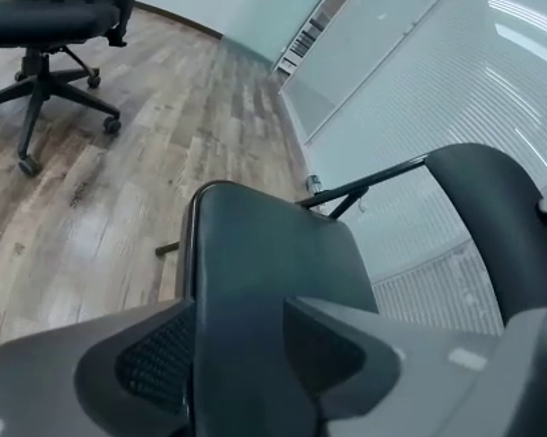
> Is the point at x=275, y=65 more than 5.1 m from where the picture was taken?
No
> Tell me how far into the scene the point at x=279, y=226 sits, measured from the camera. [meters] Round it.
0.30 m
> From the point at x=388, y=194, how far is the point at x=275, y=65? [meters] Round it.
2.77 m
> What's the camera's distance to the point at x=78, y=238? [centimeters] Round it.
39 cm
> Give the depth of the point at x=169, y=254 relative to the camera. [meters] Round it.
0.56 m
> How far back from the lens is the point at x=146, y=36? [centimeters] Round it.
115 cm
